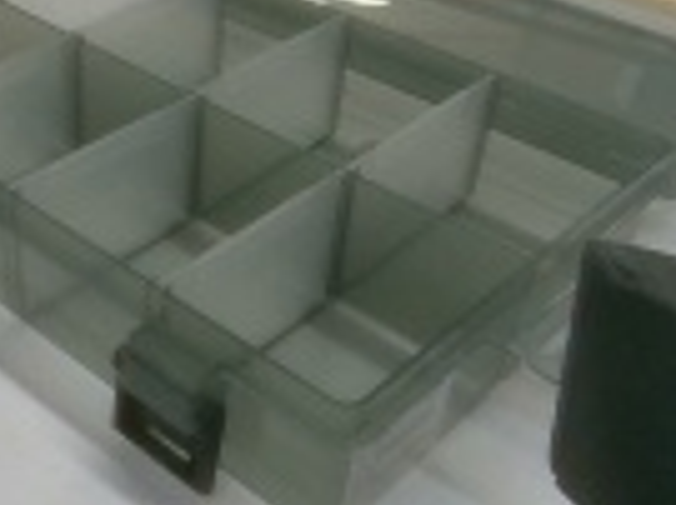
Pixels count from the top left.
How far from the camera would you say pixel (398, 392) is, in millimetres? About 209 millimetres
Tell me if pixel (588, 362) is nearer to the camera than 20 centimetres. Yes
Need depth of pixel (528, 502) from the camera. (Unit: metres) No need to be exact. About 0.24 metres
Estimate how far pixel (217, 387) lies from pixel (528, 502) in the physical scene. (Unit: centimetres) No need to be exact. About 7 centimetres
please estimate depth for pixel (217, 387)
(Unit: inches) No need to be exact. About 8 inches
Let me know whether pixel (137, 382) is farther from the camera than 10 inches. No
